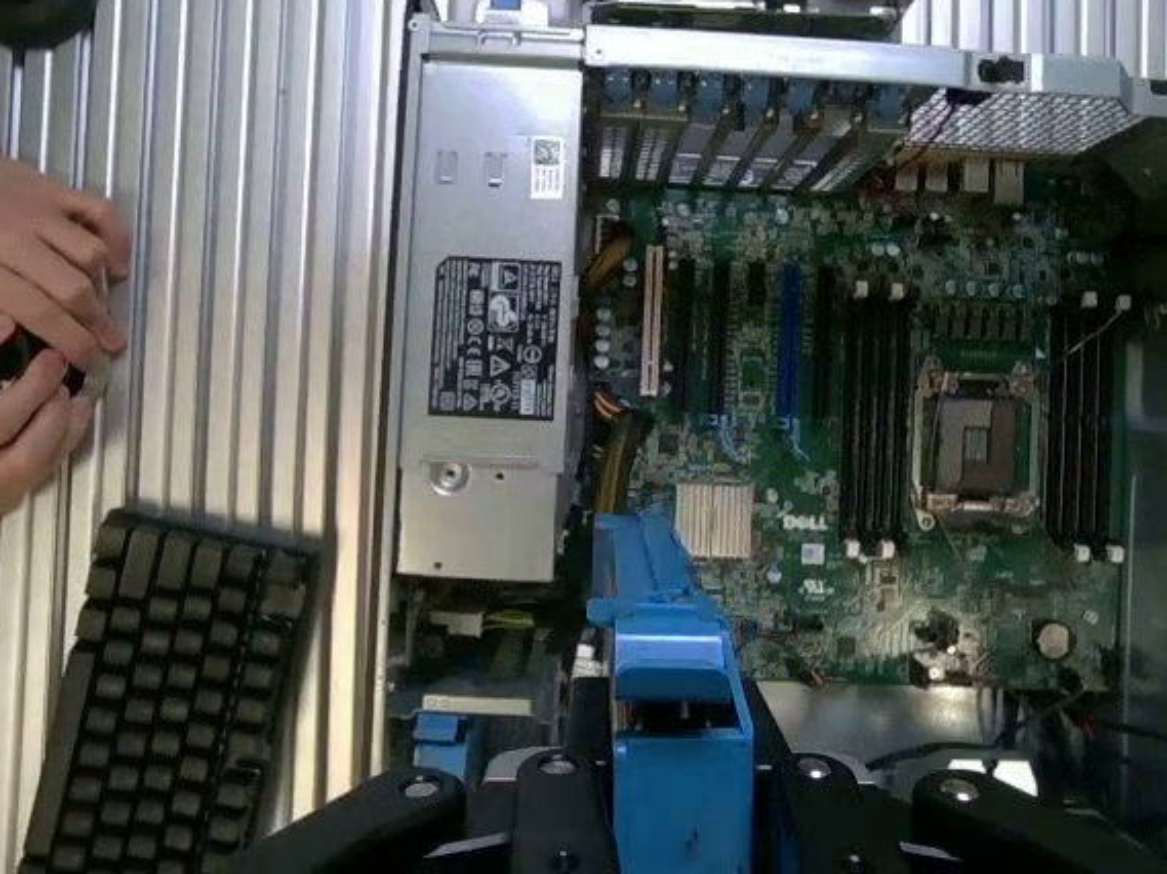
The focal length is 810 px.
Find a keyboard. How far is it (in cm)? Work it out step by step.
Pixel: (163, 739)
Edge pixels: (62, 684), (276, 735)
Size in the image = sqrt((276 - 62)**2 + (735 - 684)**2) = 220 px
Real size ~ 12.0 cm
Depth = focal length * real size / size in the image = 810 * 12.0 / 220 = 44.2 cm
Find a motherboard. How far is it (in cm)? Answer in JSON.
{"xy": [874, 376], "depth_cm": 47.4}
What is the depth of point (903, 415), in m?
0.474
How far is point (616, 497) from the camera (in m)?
0.391
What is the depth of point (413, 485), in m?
0.322
